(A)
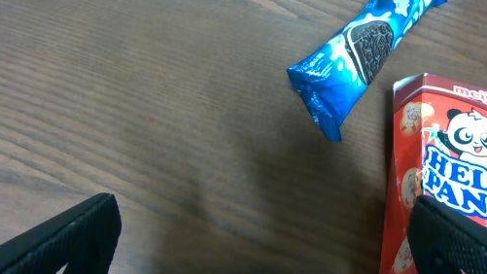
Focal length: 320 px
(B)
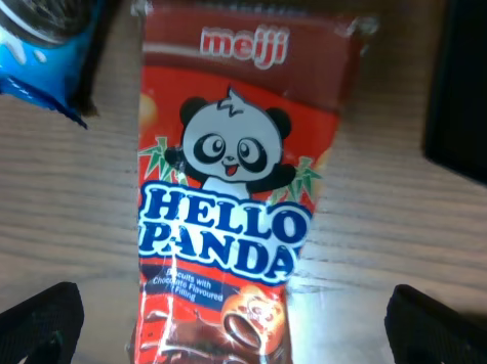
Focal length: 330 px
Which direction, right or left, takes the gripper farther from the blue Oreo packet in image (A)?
left
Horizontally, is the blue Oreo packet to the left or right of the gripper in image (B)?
left
